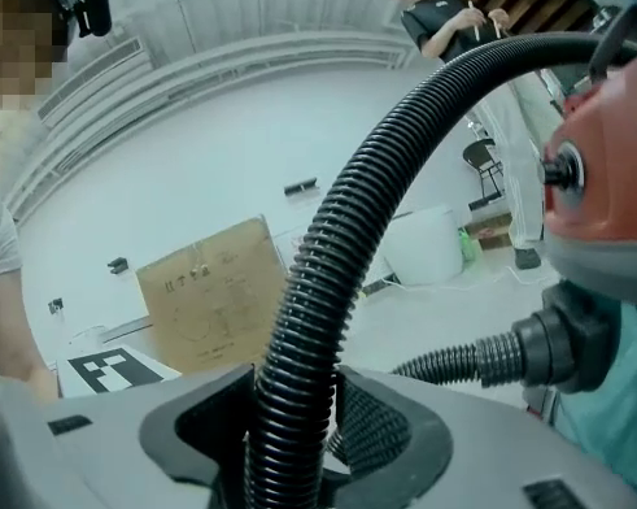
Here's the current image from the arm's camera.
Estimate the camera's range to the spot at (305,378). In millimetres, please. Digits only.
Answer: 83
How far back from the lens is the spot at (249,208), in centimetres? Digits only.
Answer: 158.2
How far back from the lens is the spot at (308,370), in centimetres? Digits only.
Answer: 8.4
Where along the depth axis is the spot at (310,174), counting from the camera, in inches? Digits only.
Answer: 67.8
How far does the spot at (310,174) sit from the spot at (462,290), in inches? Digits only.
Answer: 57.4
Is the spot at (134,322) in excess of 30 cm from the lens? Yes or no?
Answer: yes
